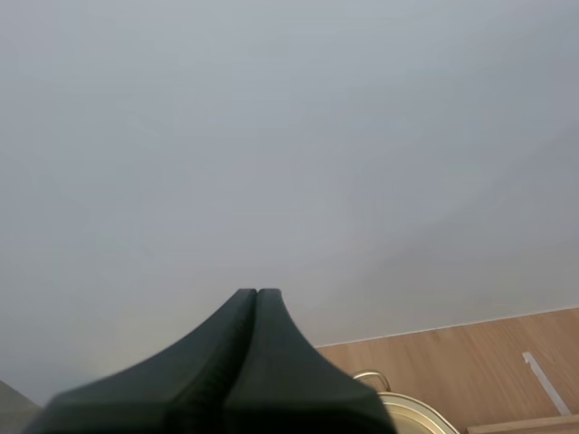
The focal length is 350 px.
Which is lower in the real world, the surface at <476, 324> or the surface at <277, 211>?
surface at <476, 324>
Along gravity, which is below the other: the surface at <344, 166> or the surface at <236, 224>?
surface at <236, 224>
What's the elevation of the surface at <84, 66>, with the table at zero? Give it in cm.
45.4
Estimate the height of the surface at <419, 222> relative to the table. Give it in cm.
22.7
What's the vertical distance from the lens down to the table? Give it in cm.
50.3
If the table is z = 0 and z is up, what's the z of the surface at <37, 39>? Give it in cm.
47.7
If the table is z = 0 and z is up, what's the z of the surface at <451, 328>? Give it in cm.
0.0
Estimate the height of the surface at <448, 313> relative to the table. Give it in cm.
3.5
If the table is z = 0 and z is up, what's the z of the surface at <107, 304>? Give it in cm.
17.3
